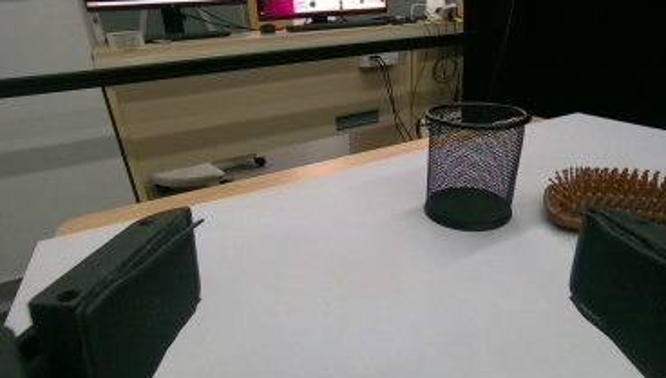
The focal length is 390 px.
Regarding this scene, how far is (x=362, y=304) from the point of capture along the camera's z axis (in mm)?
273

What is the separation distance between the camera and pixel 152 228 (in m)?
0.080

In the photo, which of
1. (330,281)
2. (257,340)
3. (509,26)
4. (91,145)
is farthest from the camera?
(509,26)

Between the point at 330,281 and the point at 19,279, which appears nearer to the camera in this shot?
the point at 330,281

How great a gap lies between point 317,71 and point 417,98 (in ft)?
1.642

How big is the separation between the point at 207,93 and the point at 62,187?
0.555m

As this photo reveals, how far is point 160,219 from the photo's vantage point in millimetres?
84

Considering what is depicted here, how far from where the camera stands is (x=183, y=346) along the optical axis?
248mm

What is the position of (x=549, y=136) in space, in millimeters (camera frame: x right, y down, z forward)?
(326, -79, 583)

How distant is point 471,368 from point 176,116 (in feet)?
4.498

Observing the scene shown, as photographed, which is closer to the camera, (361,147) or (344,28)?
(344,28)

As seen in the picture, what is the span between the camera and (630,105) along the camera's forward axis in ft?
4.249

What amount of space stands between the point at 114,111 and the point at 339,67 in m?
0.812

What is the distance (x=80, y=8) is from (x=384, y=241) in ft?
4.481

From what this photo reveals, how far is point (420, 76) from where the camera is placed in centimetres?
173.2

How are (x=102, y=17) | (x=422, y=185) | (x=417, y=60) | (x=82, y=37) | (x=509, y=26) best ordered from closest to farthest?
(x=422, y=185) → (x=82, y=37) → (x=509, y=26) → (x=417, y=60) → (x=102, y=17)

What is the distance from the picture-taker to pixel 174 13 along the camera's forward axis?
1.692 meters

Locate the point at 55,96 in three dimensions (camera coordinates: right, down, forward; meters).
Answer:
(-0.830, -0.276, 1.189)

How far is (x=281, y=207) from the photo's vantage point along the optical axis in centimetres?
42.6

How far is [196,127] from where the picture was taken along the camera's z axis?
4.686 ft

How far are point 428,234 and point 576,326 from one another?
0.140 meters

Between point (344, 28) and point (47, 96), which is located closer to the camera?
point (47, 96)

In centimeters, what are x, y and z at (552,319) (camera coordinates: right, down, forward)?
(14.1, 8.4, 24.6)
